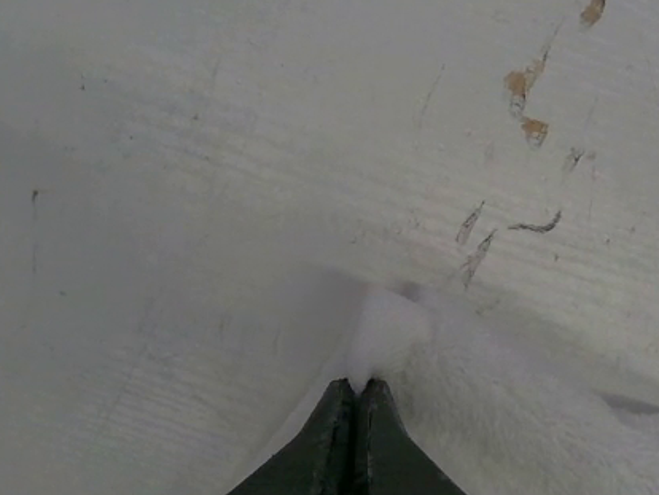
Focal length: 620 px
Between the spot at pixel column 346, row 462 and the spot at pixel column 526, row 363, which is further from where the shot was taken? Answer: The spot at pixel column 526, row 363 is more distant.
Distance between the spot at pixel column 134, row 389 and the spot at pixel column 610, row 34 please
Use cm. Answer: I get 17.3 cm.
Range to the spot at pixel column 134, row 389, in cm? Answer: Close to 18.3 cm.
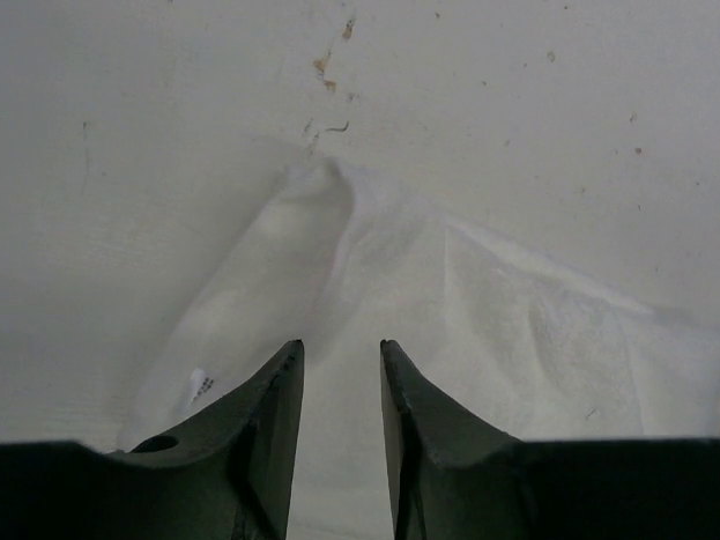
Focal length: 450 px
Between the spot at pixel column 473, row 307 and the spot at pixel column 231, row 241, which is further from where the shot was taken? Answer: The spot at pixel column 473, row 307 is more distant.
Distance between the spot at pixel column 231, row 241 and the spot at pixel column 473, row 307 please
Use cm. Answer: I get 16.5 cm.
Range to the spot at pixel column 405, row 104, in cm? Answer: Close to 30.2 cm.
